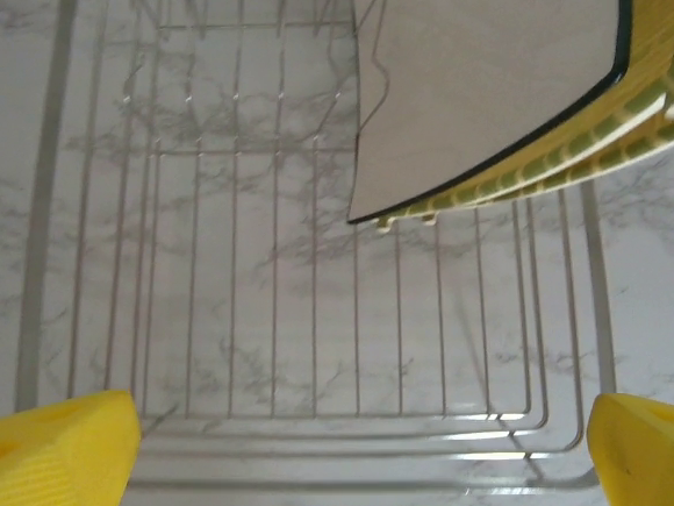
Does a rightward nudge carry the yellow plates located at <668, 84> away from the centre or toward the centre of the image?
Answer: away from the centre
If this photo were rotated 90 degrees counterclockwise, would the white plate located at <488, 61> end up nearer the bottom or top?
Answer: top
